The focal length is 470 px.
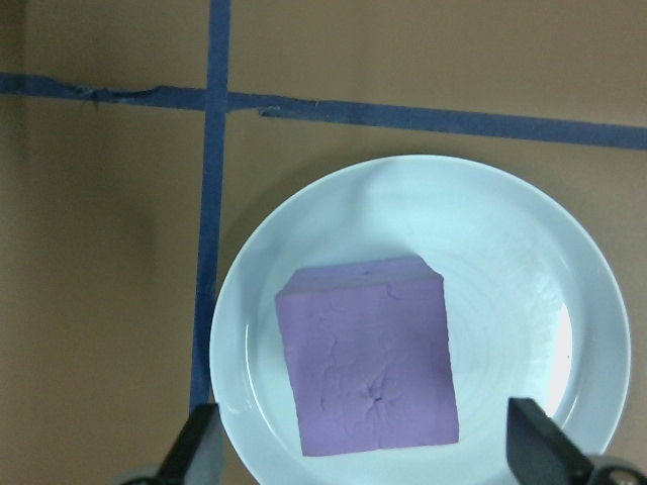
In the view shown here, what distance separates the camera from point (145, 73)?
22.2 centimetres

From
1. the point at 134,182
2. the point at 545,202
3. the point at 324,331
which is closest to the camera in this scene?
the point at 324,331

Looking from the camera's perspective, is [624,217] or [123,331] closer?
[624,217]

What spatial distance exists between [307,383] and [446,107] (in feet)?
0.45

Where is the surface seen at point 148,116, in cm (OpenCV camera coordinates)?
(-8.6, -6.0, 22.5)

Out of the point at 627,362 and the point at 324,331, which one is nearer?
the point at 324,331

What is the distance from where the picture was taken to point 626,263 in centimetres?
21.9

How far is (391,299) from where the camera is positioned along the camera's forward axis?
6.50 inches

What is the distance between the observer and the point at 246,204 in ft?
0.75

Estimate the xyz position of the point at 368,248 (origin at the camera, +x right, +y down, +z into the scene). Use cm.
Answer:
(1.9, 0.3, 22.1)

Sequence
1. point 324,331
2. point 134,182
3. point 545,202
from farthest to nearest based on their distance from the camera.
point 134,182
point 545,202
point 324,331

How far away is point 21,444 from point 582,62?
13.52 inches

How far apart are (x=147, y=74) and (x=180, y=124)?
28 mm

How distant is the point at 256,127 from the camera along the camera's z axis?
22.2 centimetres

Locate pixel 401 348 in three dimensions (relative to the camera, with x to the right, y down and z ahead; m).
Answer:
(0.026, 0.038, 0.166)

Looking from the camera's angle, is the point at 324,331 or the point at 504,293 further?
the point at 504,293

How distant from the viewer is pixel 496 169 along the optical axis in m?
0.20

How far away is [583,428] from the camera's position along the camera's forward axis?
0.727 feet

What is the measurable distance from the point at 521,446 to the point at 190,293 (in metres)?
0.16

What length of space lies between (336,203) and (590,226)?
119mm

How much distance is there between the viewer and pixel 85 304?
0.788ft

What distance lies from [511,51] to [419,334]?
137 millimetres

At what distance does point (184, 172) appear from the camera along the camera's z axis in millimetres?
227
